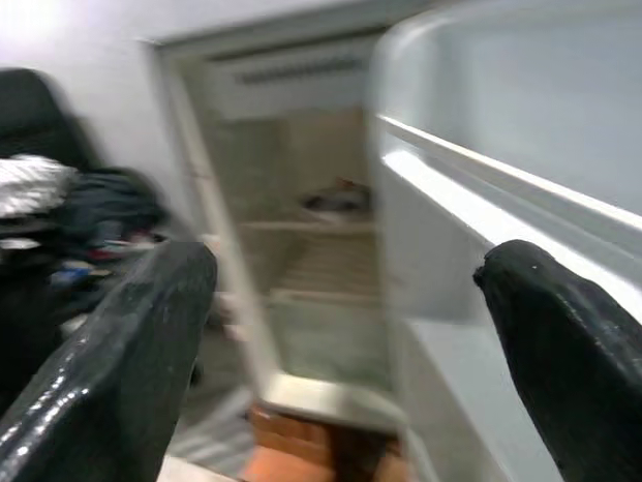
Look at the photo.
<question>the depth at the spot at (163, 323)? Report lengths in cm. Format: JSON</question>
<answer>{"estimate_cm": 7.1}</answer>
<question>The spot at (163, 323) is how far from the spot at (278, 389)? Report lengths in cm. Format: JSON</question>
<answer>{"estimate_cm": 96.4}</answer>
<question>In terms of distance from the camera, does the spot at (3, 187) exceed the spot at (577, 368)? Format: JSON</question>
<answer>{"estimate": true}</answer>
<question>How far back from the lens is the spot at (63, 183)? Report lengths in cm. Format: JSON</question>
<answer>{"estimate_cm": 116.3}</answer>
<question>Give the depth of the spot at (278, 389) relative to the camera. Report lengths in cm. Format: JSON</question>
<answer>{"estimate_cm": 97.3}</answer>
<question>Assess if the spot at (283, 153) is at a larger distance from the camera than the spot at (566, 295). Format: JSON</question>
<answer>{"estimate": true}</answer>
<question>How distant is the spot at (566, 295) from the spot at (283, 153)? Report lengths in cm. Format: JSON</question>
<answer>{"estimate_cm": 93.4}</answer>
